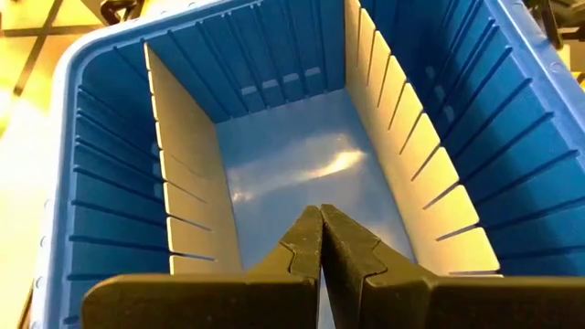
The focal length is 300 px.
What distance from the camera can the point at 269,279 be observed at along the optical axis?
35 millimetres

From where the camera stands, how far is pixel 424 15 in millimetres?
280

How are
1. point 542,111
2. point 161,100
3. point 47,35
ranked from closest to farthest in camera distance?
point 542,111 < point 161,100 < point 47,35

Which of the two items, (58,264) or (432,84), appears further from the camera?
(432,84)

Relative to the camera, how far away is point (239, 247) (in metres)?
0.333

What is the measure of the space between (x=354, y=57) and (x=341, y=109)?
0.079 metres

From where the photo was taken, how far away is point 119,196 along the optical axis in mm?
259

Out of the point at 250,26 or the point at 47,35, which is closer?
the point at 250,26

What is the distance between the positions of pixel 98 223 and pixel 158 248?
0.069 m

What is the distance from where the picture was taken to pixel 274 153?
0.369 meters

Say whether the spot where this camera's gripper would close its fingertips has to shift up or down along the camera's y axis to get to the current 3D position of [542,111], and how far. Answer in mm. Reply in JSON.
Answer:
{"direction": "up", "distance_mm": 53}

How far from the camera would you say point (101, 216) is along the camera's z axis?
234 mm

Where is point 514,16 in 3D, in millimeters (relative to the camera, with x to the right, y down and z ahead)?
(147, -100, 196)

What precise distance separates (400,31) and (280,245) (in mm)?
306

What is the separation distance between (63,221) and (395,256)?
23.1cm

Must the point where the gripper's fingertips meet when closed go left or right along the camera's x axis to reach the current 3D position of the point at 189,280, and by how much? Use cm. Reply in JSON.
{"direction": "left", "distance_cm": 2.2}

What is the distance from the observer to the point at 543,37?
0.617ft

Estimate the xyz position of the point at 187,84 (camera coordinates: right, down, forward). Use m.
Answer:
(-0.117, -0.091, 0.325)

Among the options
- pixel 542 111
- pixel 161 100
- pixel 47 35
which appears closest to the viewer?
pixel 542 111

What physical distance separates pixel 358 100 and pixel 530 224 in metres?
0.202

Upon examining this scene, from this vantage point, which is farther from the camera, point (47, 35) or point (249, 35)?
point (47, 35)

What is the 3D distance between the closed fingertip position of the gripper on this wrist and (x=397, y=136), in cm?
18.1

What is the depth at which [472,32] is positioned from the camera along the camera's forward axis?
23.3 cm

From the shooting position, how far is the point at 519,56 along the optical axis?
0.638 feet

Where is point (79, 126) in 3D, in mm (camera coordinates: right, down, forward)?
(-177, -33, 242)

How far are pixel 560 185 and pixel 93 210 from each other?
328mm

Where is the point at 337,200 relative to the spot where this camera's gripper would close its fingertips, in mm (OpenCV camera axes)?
(39, 19, 227)
